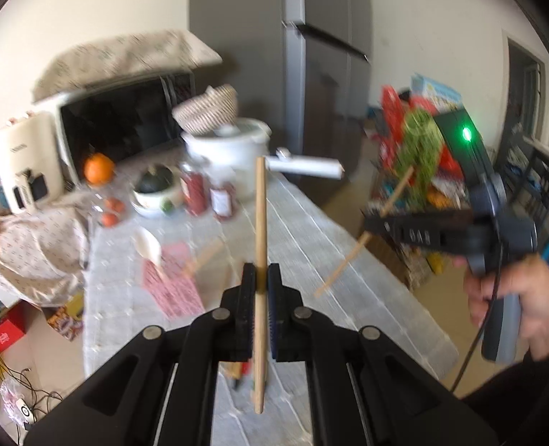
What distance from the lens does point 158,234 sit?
479mm

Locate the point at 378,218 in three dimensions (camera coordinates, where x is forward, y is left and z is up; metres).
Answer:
(0.212, -0.108, 0.004)

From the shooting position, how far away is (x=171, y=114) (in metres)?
0.588

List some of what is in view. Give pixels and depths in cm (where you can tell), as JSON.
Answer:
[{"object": "counter", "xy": [309, 247], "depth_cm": 47.1}, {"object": "wooden chopstick", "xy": [260, 219]}]

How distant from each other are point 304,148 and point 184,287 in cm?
59.7

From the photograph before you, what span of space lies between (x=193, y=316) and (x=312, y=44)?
2.540 feet

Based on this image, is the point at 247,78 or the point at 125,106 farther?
the point at 247,78

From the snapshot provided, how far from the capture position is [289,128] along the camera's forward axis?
684mm

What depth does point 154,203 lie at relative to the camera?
48.2 cm

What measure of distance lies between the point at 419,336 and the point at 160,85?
0.879 metres

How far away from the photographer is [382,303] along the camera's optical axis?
13.63 inches

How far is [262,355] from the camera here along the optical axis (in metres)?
0.121

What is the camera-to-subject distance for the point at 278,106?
0.662 metres

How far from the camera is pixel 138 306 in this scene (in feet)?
1.067

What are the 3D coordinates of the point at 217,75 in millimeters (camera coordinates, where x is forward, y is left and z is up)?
(729, 220, 597)

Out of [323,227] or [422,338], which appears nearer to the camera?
[422,338]

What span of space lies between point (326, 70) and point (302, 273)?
0.682 metres

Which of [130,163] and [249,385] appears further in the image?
[130,163]
